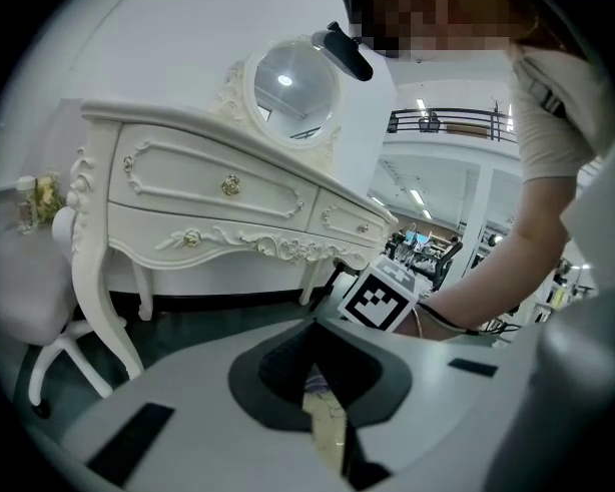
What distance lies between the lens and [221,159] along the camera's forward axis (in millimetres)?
199

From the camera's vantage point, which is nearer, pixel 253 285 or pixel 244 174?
pixel 244 174

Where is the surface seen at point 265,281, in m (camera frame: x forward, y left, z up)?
(0.901, 0.255, -0.216)

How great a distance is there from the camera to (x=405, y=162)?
265.0cm

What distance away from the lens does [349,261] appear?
0.527 meters

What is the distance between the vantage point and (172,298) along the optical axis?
1.923 ft

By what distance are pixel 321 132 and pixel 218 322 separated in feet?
3.708

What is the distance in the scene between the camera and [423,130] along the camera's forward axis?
2.125 m

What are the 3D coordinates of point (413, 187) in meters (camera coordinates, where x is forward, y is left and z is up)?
(3.710, -3.082, 1.693)

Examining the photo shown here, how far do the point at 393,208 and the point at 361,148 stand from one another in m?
5.332

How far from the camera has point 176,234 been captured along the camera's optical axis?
0.647 ft

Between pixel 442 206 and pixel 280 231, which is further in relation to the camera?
pixel 442 206

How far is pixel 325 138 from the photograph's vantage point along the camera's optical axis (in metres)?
0.695

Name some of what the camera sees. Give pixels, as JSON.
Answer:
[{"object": "round mirror", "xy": [290, 81]}, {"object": "white chair", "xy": [40, 297]}]

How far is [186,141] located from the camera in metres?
0.155

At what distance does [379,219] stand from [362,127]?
0.744 meters

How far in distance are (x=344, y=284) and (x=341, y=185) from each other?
1.391 meters

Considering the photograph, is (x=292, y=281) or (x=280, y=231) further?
(x=292, y=281)
